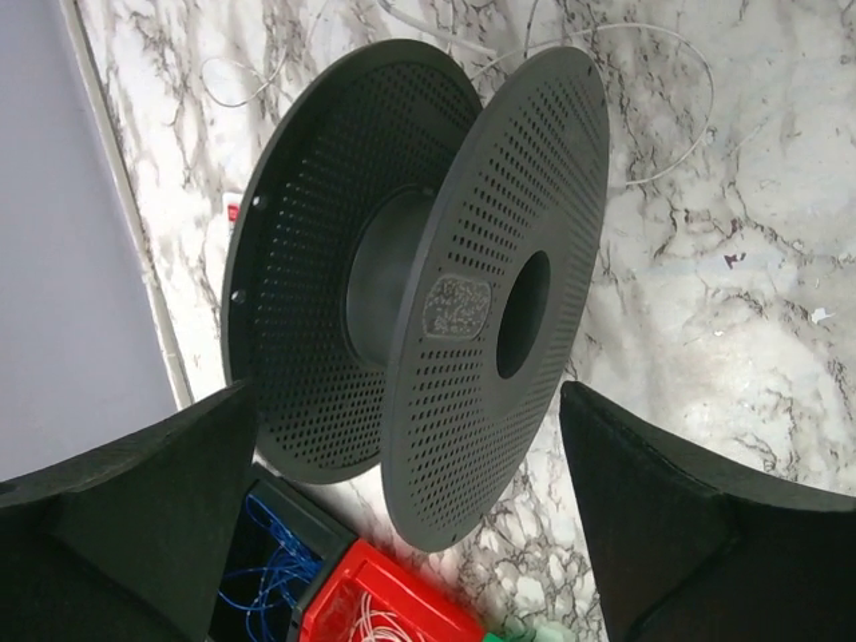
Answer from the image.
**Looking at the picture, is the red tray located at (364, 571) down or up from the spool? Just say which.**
Down

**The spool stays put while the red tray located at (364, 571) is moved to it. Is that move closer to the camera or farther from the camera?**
Closer

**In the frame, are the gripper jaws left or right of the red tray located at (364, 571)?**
Right

